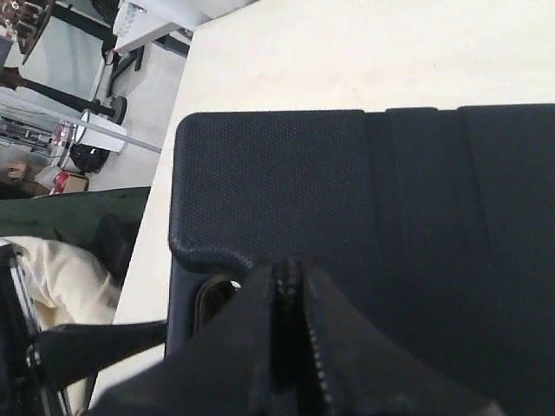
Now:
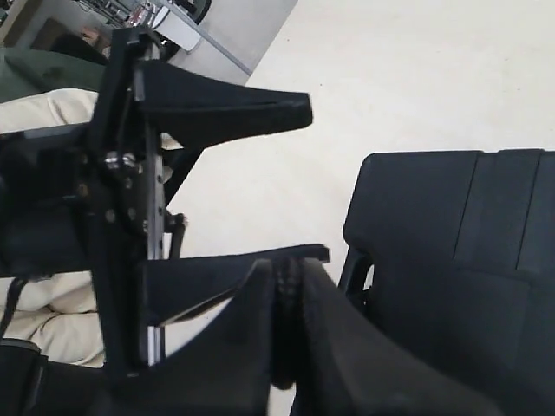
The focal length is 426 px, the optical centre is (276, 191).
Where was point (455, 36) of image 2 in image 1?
[310, 81]
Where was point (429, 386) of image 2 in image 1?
on the gripper
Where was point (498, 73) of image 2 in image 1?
[351, 103]
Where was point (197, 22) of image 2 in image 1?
[119, 123]
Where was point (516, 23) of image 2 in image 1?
[352, 56]
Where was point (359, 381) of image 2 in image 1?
on the gripper
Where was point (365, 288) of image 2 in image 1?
hidden
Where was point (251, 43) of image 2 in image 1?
hidden
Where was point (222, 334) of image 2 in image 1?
on the gripper
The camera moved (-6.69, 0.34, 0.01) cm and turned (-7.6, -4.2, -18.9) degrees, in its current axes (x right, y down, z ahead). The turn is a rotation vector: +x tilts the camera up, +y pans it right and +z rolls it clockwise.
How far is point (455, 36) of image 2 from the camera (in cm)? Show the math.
Same point in image 1: (310, 81)
Lens distortion: small
Corrected for the turn = (310, 81) rotated by (7.6, 4.2, 18.9) degrees = (389, 41)
Disparity in x = 389 - 455 = -66 px
Pixels from centre = 389 - 276 = 113 px
Depth = (focal length * move right - pixels from centre * move ahead) / disparity = (426 * (-6.69) - 113 * 0.01) / (-66) = (-2849.94 - 1.13) / (-66) = -2851.07 / (-66) = 43.2 cm
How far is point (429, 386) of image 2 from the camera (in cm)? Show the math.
Same point in image 1: it moves with the camera, so can't triangulate
Estimated depth ≈ 5.9 cm
